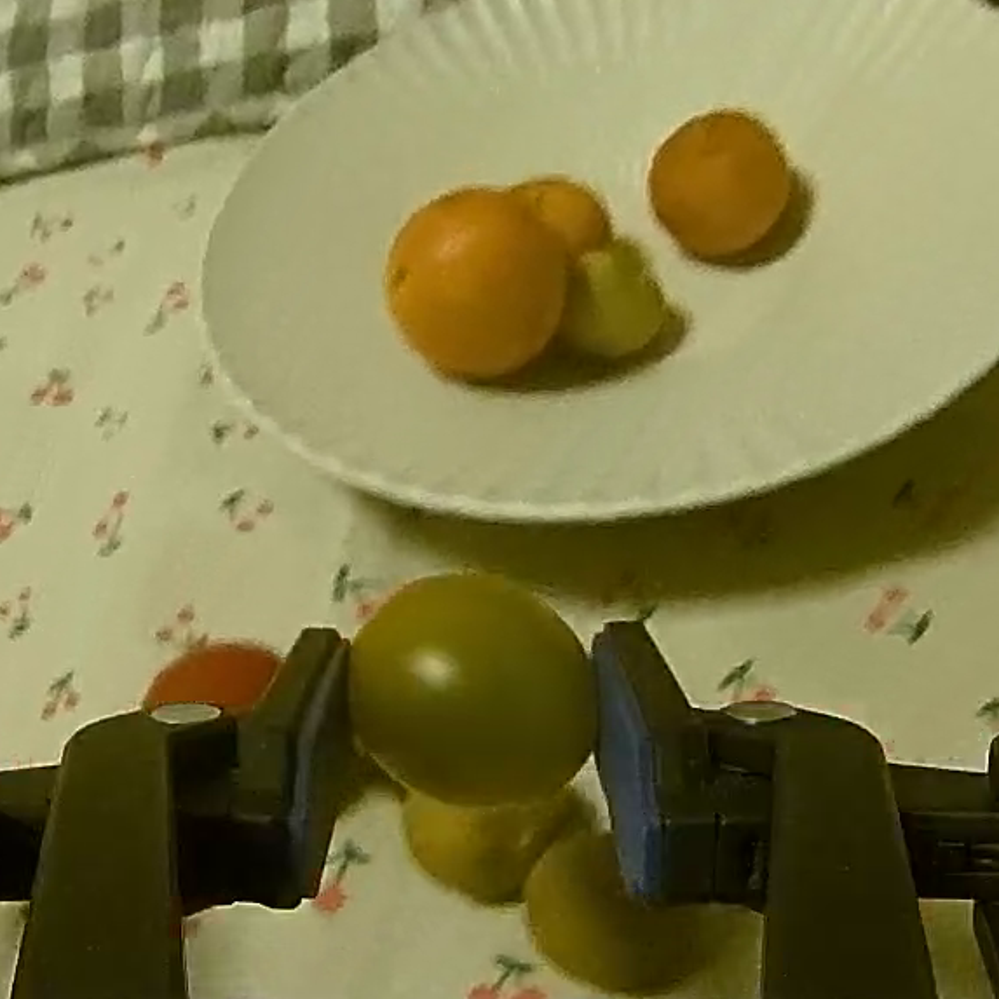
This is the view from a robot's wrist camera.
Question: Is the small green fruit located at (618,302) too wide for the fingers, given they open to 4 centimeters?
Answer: No.

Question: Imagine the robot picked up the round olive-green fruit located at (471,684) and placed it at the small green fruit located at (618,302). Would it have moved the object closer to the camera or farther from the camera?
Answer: farther

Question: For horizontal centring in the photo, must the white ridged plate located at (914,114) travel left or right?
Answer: left

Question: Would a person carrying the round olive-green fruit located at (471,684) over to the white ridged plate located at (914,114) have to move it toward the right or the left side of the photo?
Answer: right

